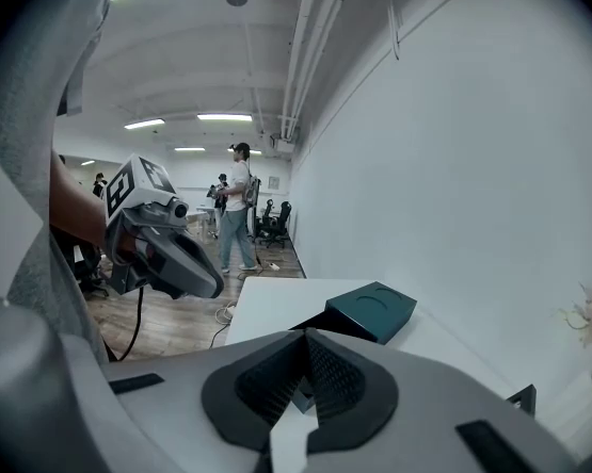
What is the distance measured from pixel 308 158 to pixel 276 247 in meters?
2.013

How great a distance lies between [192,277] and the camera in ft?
0.471

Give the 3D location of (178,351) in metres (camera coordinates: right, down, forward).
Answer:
(-0.863, 0.799, 0.861)

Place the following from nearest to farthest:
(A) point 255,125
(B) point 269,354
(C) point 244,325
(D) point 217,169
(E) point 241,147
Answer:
(B) point 269,354 < (C) point 244,325 < (E) point 241,147 < (A) point 255,125 < (D) point 217,169

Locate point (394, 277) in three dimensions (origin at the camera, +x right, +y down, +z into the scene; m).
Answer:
(0.432, 0.175, 0.628)

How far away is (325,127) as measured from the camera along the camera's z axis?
1938 millimetres

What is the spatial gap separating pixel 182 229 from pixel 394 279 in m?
0.752

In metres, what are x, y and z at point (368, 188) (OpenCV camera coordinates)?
(0.436, -0.302, 0.921)

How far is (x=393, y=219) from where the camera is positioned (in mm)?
683

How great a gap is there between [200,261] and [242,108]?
4.140m

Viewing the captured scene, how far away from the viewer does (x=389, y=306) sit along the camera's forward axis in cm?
35.2

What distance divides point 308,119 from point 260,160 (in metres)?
2.214

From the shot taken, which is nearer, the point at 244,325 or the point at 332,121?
the point at 244,325

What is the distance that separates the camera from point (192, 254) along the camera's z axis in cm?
19.6

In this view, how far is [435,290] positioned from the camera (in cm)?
40.5

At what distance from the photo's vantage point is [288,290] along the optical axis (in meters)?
0.524

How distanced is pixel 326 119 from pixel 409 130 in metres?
1.720

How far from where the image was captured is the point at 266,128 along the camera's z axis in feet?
12.660

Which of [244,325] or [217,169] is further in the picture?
[217,169]

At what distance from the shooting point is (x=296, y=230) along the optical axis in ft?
11.218

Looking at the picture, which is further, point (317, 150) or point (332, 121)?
point (317, 150)

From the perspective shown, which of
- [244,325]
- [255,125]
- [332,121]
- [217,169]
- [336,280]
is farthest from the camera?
[217,169]

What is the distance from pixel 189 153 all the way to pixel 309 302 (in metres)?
6.114
